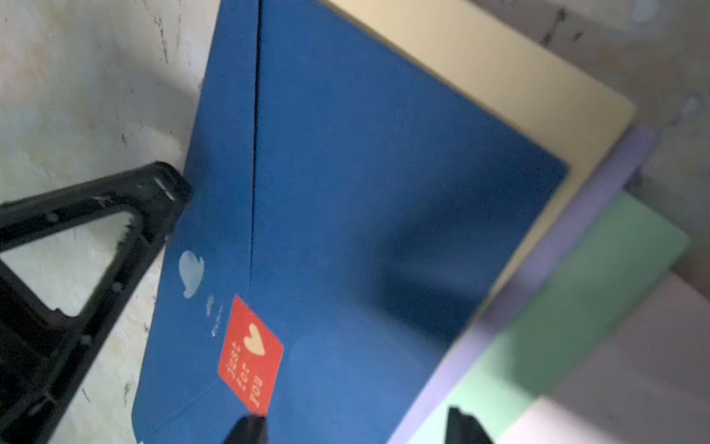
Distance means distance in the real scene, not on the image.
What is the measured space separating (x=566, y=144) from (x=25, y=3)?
0.275 m

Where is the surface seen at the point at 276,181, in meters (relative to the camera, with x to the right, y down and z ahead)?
(-0.024, -0.012, 0.139)

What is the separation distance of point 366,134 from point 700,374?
8.3 cm

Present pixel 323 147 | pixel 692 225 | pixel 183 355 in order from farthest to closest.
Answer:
pixel 183 355 → pixel 323 147 → pixel 692 225

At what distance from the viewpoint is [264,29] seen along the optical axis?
12.8cm

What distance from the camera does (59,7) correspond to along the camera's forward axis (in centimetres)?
20.7

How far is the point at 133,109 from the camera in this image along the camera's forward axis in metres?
0.188

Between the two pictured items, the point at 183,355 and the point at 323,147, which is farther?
the point at 183,355

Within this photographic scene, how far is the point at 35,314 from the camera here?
0.138 meters

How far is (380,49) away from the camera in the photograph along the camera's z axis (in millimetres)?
108

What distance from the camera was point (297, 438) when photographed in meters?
0.165

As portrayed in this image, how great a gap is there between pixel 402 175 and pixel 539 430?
0.066 meters

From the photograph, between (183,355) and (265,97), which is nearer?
(265,97)

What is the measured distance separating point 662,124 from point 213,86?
0.125 m

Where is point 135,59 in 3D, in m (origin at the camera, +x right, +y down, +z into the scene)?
(-0.091, -0.063, 0.179)

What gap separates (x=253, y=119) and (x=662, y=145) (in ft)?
0.346

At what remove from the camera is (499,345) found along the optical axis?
0.113 meters

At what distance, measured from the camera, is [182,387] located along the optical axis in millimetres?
207

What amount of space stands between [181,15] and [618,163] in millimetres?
143

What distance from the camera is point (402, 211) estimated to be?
11.5 cm

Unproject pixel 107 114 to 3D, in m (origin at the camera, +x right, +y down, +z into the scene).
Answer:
(-0.115, -0.047, 0.201)

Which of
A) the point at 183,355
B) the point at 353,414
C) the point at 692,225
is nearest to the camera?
the point at 692,225
